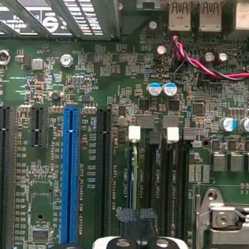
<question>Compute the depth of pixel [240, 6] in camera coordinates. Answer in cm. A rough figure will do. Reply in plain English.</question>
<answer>Measured from the camera, pixel [240, 6] is 17cm away.</answer>
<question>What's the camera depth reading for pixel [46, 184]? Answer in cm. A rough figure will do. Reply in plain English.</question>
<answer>From the lens, pixel [46, 184] is about 20cm away.</answer>
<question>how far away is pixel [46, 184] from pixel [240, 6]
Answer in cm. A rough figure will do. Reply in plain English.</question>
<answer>Taking depth into account, pixel [240, 6] and pixel [46, 184] are 16cm apart.</answer>
